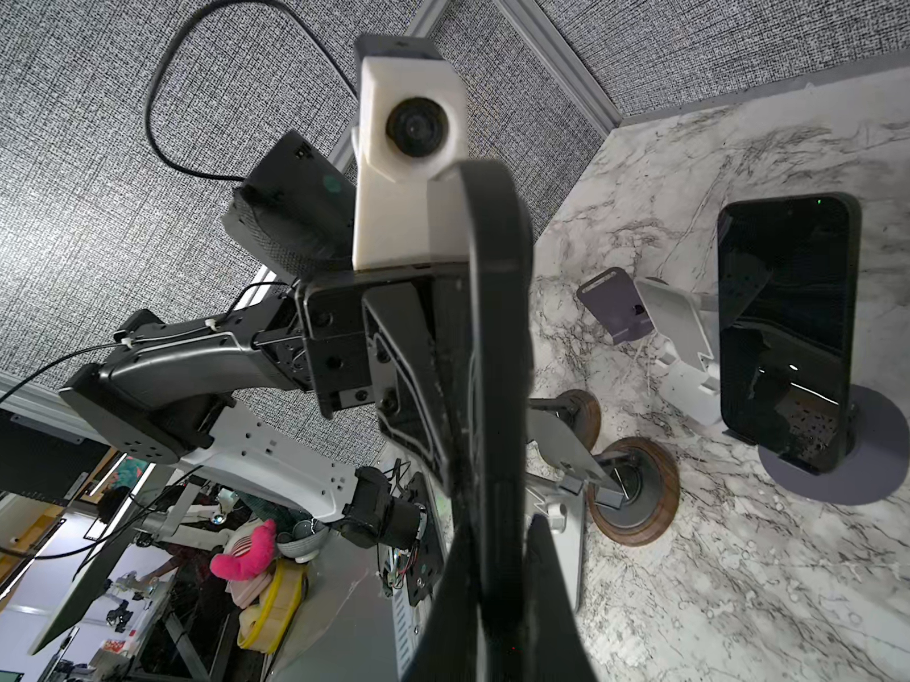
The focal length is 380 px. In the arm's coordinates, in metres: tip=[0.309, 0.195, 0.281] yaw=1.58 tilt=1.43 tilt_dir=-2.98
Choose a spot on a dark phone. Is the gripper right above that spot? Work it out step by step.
Dark phone: pixel (788, 242)
Spot straight below the gripper: below the picture
Offset right in the picture ≈ 0.115 m
Offset up in the picture ≈ 0.141 m
Picture right, in the arm's axes = (cos(yaw), sin(yaw)) = (cos(1.58), sin(1.58)) = (-0.009, 1.000)
Picture up, in the arm's axes = (-sin(yaw), cos(yaw)) = (-1.000, -0.009)
Move = offset right × picture right + offset up × picture up = 0.115 × (-0.009, 1.000) + 0.141 × (-1.000, -0.009) = (-0.142, 0.114) m
Target = tip + move = (0.309, 0.195) + (-0.142, 0.114) = (0.167, 0.309) m
Length of the move = √((-0.142)² + 0.114²) = 0.182 m
Lined up (within 0.02 m)? 0.182 ≥ 0.02, so no
